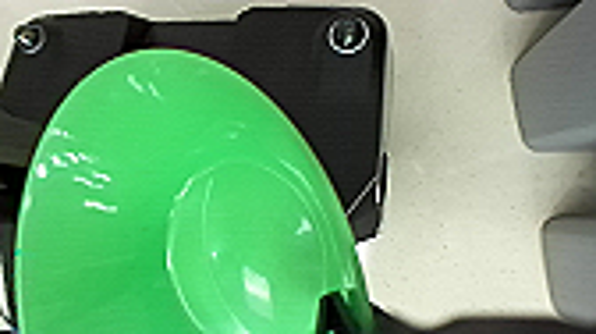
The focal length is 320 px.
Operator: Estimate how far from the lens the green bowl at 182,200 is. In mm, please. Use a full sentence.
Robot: Relative to the camera, the green bowl at 182,200 sits at a depth of 179 millimetres.
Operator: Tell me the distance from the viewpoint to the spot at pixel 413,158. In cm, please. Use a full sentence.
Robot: The spot at pixel 413,158 appears at a camera distance of 68.4 centimetres.
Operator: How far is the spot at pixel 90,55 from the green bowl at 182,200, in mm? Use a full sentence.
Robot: Measured point to point, the spot at pixel 90,55 and the green bowl at 182,200 are 488 millimetres apart.
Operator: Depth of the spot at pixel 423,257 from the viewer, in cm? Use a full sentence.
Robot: The z-distance from the camera to the spot at pixel 423,257 is 65.3 centimetres.
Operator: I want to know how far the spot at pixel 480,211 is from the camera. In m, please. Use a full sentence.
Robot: The z-distance from the camera to the spot at pixel 480,211 is 0.669 metres.
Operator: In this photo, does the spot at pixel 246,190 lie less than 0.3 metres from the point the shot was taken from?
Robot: yes
